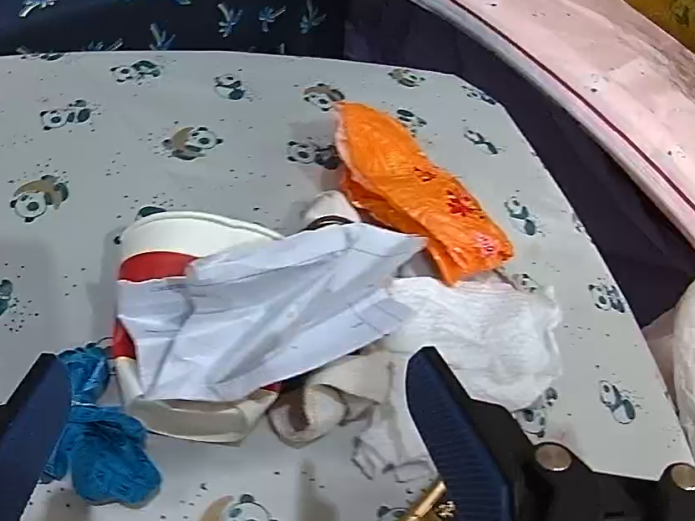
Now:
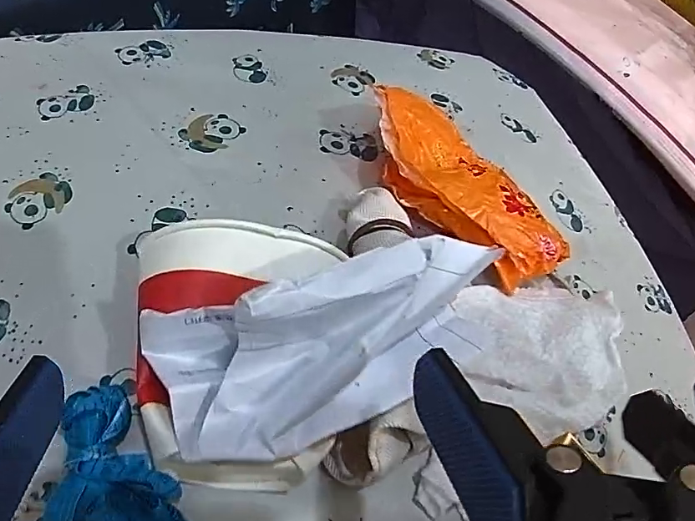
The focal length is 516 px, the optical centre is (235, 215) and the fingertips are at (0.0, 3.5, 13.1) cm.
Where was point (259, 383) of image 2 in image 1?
[208, 338]
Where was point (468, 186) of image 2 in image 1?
[414, 190]
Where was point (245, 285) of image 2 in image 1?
[200, 259]
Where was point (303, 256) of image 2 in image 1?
[255, 242]
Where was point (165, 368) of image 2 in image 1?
[135, 327]
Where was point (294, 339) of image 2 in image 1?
[238, 304]
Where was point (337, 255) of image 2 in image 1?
[279, 239]
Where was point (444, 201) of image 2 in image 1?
[390, 202]
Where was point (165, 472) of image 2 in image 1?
[134, 417]
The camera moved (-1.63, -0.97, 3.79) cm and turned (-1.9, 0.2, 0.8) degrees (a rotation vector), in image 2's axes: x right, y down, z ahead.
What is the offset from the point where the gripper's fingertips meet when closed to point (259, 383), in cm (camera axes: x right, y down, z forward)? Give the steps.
Same point in image 1: (208, 338)
Lens distortion: small
With the camera's turn undone = (208, 338) rotated by (1.9, -0.2, -0.8) degrees = (208, 320)
Parallax in y = 320 - 383 = -63 px
Pixels from centre = 320 - 215 = 105 px
Depth = (focal length * move down - pixels from centre * move ahead) / parallax = (516 * (-0.97) - 105 * 3.79) / (-63) = (-500.52 - 397.95) / (-63) = -898.47 / (-63) = 14.3 cm
Right of the camera: about 0.7 cm
Down from the camera: about 4.9 cm
From the fingertips = (right, down, depth) - fingertips = (0.7, 4.9, 14.3) - (0.0, 3.5, 13.1) = (0.7, 1.4, 1.2) cm
Would the fingertips close on that exact spot? maybe
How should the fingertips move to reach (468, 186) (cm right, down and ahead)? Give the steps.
Same point in image 1: (414, 190)
Lens distortion: too large to triangulate
Depth by eye: about 22.9 cm
Right of the camera: about 11.2 cm
Down from the camera: about -1.4 cm
From the fingertips = (right, down, depth) - fingertips = (11.2, -1.4, 22.9) - (0.0, 3.5, 13.1) = (11.2, -4.9, 9.8) cm
Would the fingertips close on that exact spot? no
